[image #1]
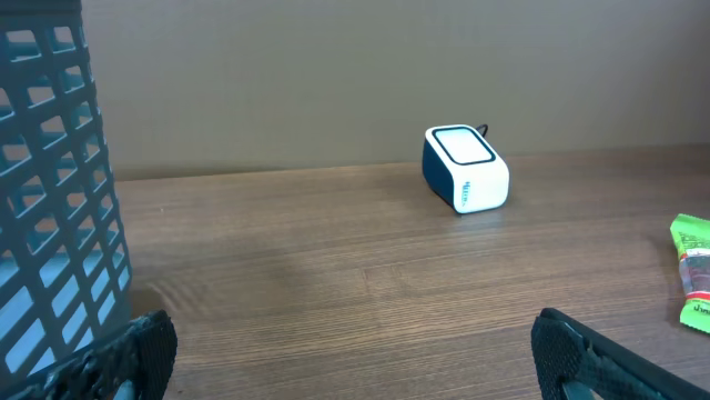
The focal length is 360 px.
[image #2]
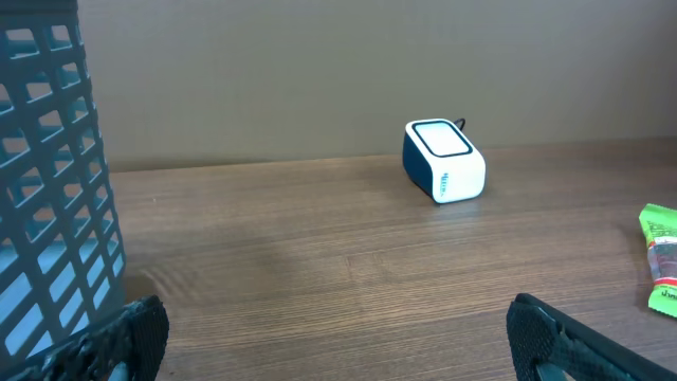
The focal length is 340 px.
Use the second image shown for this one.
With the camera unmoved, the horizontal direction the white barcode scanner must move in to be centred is left.
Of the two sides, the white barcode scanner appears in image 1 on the right.
